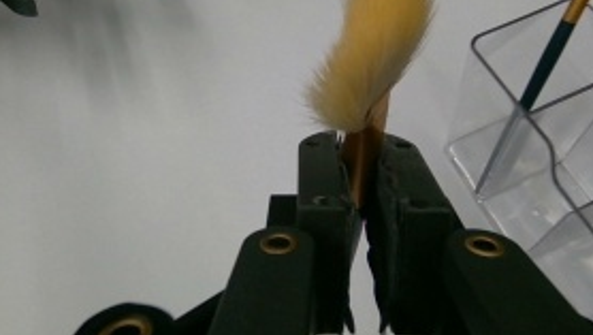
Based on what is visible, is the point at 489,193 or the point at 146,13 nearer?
the point at 489,193

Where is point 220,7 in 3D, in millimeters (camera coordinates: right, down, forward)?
(-63, -134, 381)

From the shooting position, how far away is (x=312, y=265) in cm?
7.0

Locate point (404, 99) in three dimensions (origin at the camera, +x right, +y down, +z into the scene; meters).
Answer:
(0.074, -0.047, 0.315)

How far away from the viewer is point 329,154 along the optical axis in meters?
0.102

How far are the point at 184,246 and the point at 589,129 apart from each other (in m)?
0.240

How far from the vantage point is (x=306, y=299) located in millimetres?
63

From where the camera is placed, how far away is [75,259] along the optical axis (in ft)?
0.984

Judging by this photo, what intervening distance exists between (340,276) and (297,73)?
0.892ft

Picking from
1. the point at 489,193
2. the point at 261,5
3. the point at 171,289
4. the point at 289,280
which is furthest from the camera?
the point at 261,5

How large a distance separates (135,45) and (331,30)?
0.161 metres

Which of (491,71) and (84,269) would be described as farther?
(84,269)

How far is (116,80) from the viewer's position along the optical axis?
36.2cm

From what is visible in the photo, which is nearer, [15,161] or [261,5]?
[15,161]

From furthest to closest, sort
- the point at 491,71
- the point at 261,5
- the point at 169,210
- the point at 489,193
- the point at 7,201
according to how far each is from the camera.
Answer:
1. the point at 261,5
2. the point at 7,201
3. the point at 169,210
4. the point at 489,193
5. the point at 491,71

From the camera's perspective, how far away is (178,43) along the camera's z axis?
36.9 centimetres

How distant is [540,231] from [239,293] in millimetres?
204

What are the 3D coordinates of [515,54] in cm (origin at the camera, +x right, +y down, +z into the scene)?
(11.2, -5.8, 23.1)

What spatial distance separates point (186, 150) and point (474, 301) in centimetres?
28.1

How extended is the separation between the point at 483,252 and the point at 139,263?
259 mm

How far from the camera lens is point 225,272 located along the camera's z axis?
0.282m

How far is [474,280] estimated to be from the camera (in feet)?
0.212

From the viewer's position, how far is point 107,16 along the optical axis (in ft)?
1.298
